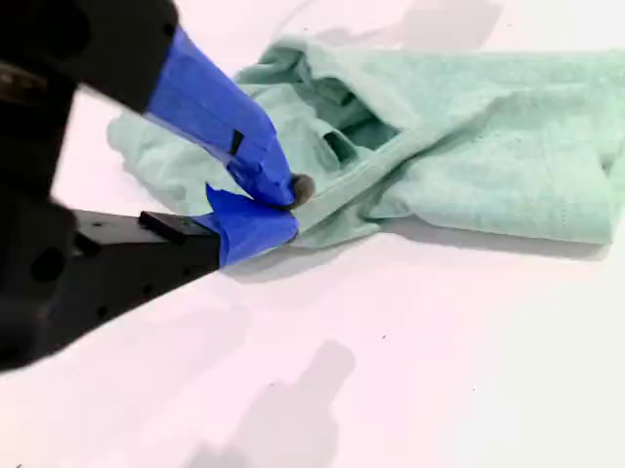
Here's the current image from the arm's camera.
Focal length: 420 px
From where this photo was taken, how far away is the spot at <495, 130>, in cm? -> 19.1
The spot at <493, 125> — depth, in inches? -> 7.5
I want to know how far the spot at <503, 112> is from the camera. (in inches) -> 7.5
